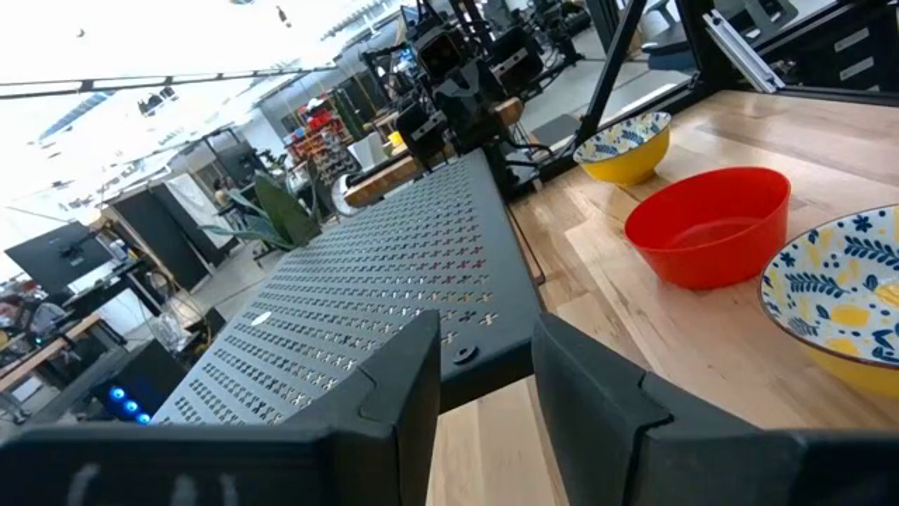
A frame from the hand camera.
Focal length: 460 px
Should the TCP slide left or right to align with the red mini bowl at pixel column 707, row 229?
Right
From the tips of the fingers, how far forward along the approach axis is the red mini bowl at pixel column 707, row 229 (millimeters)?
About 303 millimetres
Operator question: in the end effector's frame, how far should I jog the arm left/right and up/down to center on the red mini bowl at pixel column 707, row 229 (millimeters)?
Right by 223 millimetres / down by 63 millimetres
